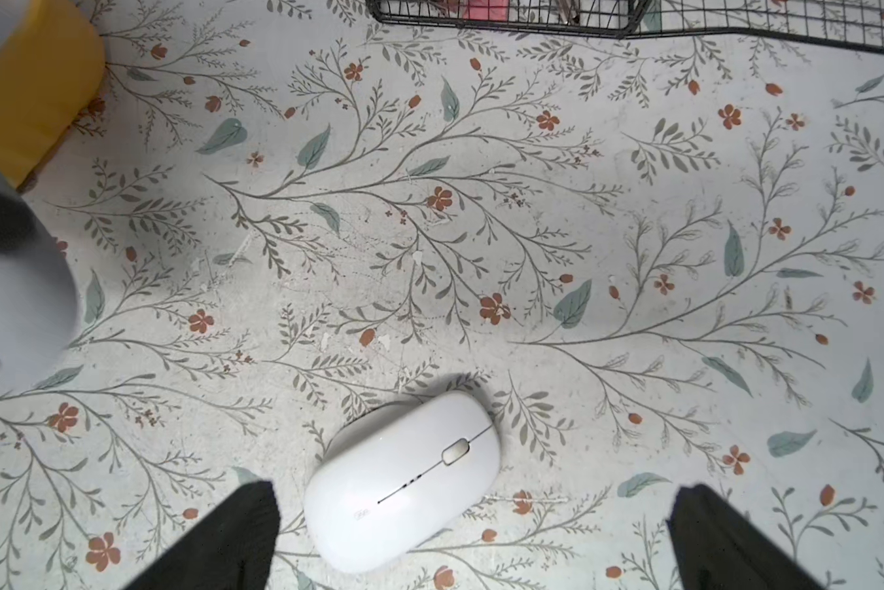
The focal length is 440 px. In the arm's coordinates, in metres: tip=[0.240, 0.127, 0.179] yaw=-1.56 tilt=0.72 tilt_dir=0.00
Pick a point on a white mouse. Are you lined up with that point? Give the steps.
White mouse: at (404, 484)
Going straight down, the gripper lands at: (478, 430)
Offset right in the picture ≈ -0.038 m
Offset up in the picture ≈ -0.025 m
Picture right, in the arm's axes = (cos(yaw), sin(yaw)) = (cos(-1.56), sin(-1.56)) = (0.011, -1.000)
Picture up, in the arm's axes = (-sin(yaw), cos(yaw)) = (1.000, 0.011)
Move = offset right × picture right + offset up × picture up = -0.038 × (0.011, -1.000) + (-0.025) × (1.000, 0.011) = (-0.025, 0.038) m
New position = tip + move = (0.240, 0.127) + (-0.025, 0.038) = (0.215, 0.165) m
Distance to move = √((-0.025)² + 0.038²) = 0.045 m
Lined up (within 0.02 m)? 0.045 ≥ 0.02, so no
